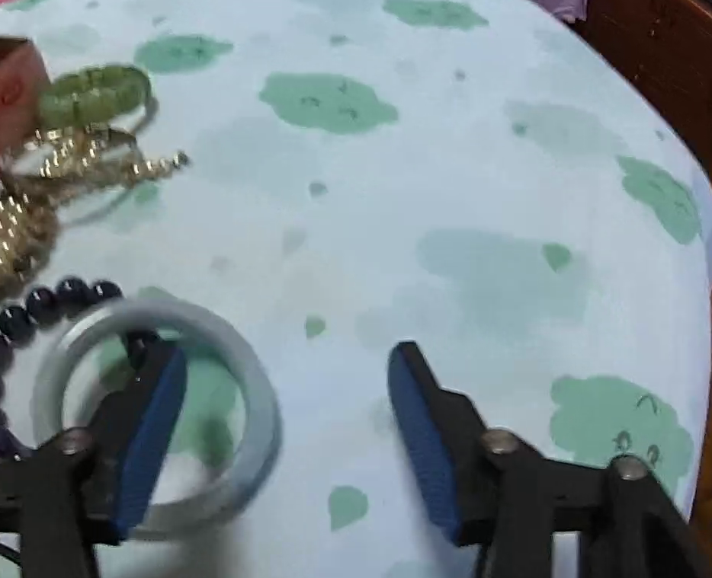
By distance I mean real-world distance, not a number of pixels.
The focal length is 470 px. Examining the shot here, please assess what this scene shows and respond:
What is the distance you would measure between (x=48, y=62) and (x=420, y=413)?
32.3cm

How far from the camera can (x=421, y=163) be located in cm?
19.7

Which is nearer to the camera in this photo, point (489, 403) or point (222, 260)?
point (489, 403)

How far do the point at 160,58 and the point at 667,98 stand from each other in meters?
1.295

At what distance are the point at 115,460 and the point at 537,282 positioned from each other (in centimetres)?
14.6

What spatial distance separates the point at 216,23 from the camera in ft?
0.855

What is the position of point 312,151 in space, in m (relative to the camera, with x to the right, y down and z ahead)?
(-0.018, -0.061, 0.200)

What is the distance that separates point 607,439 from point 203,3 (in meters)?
0.348

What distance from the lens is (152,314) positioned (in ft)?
0.443

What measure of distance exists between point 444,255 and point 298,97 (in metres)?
0.114

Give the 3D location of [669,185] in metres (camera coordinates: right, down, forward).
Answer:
(0.158, -0.044, 0.189)

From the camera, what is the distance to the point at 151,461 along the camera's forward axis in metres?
0.082

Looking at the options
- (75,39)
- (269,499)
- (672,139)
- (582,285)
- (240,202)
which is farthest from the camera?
(75,39)

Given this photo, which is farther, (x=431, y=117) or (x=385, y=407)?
(x=431, y=117)

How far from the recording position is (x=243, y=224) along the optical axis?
0.179m

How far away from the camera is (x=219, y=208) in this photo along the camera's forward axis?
0.183 metres

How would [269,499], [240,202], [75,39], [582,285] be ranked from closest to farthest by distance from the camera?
1. [269,499]
2. [582,285]
3. [240,202]
4. [75,39]

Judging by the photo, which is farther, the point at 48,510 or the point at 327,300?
the point at 327,300

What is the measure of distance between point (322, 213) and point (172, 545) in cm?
13.2

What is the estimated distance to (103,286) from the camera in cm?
15.1

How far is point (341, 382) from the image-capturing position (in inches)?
5.75

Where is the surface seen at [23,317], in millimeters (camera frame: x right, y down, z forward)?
(-124, 15, 144)

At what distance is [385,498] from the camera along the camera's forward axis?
12.5cm
